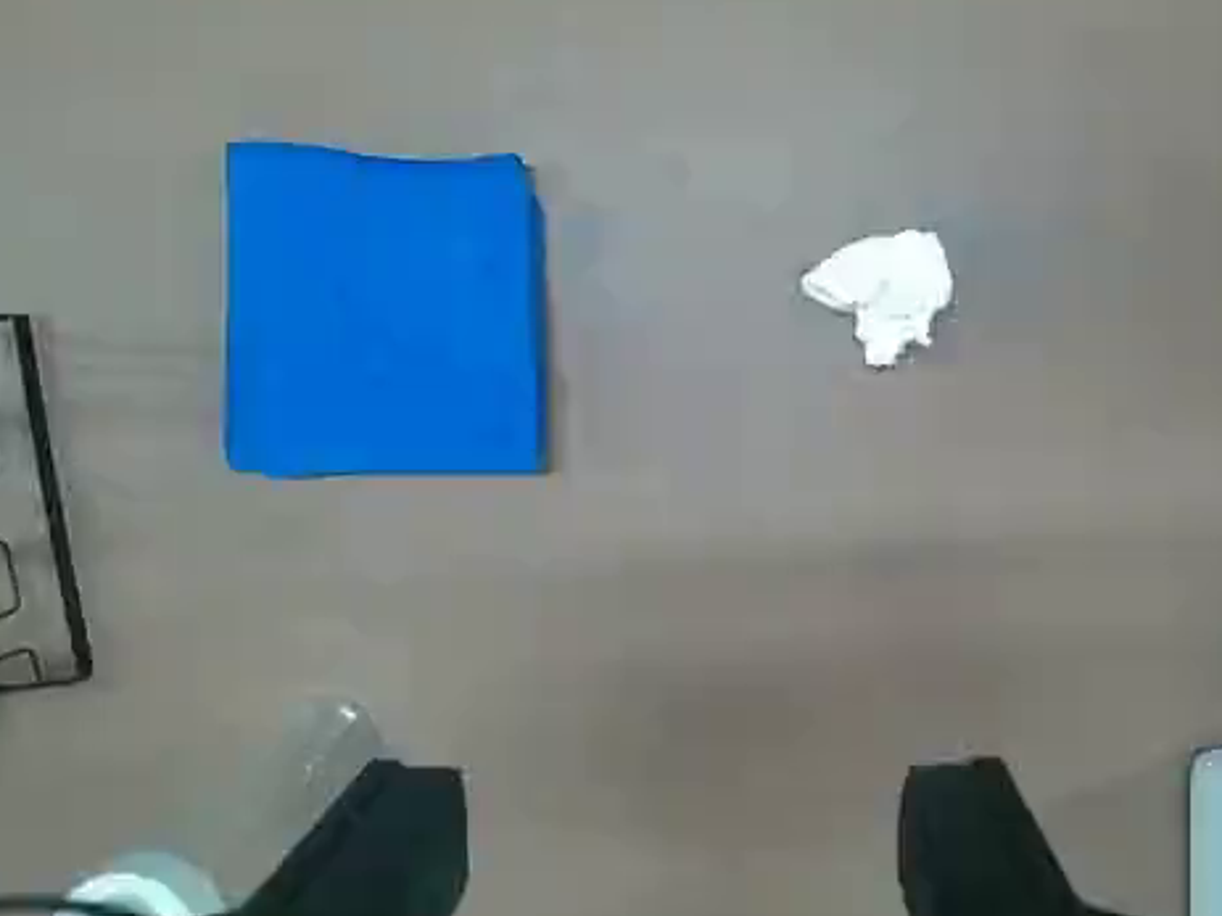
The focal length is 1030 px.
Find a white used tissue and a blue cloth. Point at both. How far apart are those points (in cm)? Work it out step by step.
White used tissue: pixel (890, 278), depth ≈ 61.2 cm
Blue cloth: pixel (386, 296), depth ≈ 58.6 cm
Gap across the image ≈ 29.4 cm
Depth gap = 61.2 - 58.6 = 2.6 cm
Straight-line distance = √(gap across the image² + depth gap²) = √(29.4² + 2.6²) = 29.5 cm
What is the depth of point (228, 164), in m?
0.577
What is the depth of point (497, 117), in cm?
60.3
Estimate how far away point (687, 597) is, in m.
0.632
